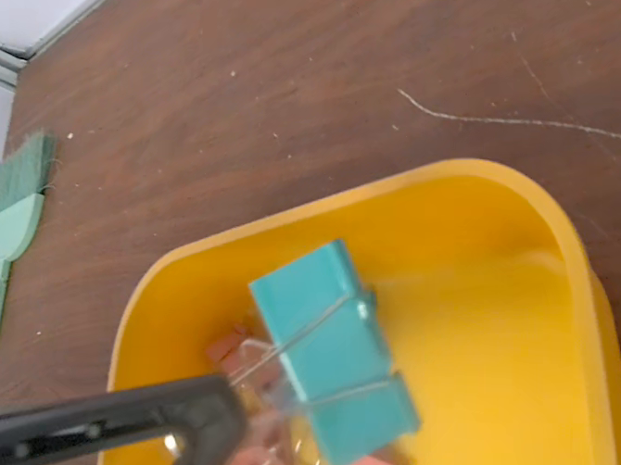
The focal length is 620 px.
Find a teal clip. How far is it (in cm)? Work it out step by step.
Location: (316, 307)
Opposite edges: (288, 376), (382, 335)
Span in the image = √((382 − 288)² + (376 − 335)²) = 103 px
True span ≈ 2.7 cm
Distance from the camera = focal length × true span / span in the image = 620 × 2.7 / 103 = 16.3 cm
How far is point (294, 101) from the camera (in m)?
0.400
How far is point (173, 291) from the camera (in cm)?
34.2
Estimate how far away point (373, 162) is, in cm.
34.0
